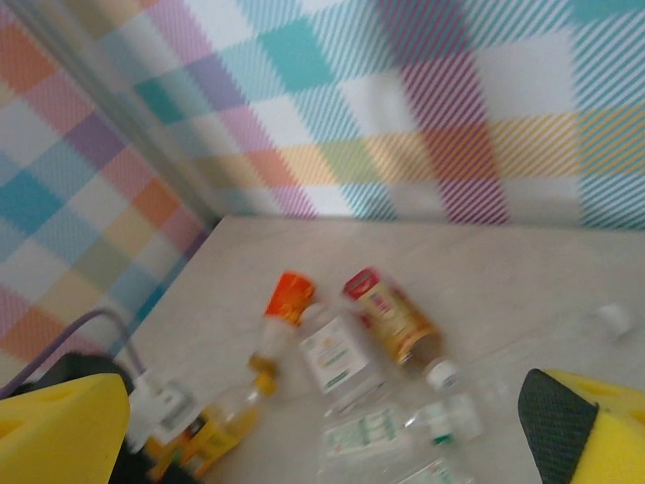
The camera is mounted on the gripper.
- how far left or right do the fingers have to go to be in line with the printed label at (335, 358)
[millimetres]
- 18 millimetres to the right.
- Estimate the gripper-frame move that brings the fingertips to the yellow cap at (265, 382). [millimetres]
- 70 millimetres to the left / 314 millimetres down / 310 millimetres forward.
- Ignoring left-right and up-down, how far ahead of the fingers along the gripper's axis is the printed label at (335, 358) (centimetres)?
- 29.9 centimetres.
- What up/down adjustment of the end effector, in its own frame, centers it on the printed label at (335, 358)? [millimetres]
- 262 millimetres down.
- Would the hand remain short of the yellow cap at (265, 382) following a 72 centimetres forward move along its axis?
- No.
